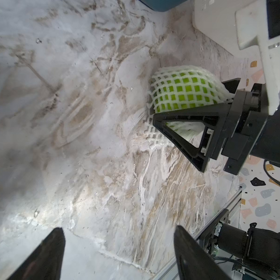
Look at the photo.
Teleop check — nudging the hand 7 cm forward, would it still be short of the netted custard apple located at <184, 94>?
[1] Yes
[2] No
1
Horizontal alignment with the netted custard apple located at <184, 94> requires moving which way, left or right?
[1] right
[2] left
1
